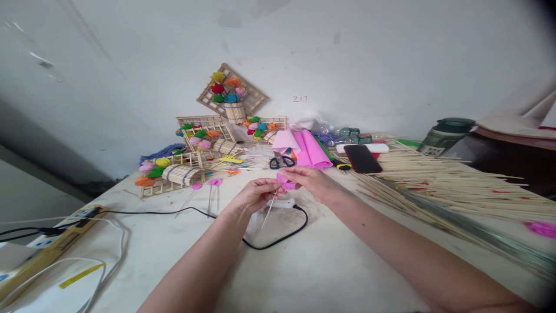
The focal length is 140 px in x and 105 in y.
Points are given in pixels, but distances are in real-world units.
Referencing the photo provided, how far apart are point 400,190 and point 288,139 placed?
39.4 centimetres

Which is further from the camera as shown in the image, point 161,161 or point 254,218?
point 161,161

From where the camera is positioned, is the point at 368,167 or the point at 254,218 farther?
the point at 368,167

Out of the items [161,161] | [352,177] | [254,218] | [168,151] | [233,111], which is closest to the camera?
[254,218]

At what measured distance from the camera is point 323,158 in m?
0.49

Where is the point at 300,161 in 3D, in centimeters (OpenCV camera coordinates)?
(9.7, 3.2, 48.8)

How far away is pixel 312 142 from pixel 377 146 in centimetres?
24.0

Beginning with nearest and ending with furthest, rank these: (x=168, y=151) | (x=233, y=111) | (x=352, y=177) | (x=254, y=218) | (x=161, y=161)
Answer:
(x=254, y=218) < (x=352, y=177) < (x=161, y=161) < (x=233, y=111) < (x=168, y=151)

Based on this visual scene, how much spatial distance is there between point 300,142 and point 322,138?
0.12m

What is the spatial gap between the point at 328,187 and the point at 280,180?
94 millimetres

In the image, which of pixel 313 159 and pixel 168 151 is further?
pixel 168 151

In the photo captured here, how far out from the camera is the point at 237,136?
29.17 inches

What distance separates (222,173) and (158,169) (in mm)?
199

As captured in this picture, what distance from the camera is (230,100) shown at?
0.55 metres

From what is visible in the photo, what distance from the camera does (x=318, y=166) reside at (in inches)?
18.39

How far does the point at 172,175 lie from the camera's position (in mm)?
438

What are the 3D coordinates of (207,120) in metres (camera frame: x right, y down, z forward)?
(-0.310, -0.219, 0.639)

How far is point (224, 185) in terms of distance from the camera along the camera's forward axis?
1.465 feet

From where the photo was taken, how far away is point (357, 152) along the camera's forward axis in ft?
1.67

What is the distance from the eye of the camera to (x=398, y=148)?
0.57 metres

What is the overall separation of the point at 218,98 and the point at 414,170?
2.492ft

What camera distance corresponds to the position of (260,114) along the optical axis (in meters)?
0.65

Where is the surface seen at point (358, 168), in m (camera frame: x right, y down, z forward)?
(0.284, 0.058, 0.455)
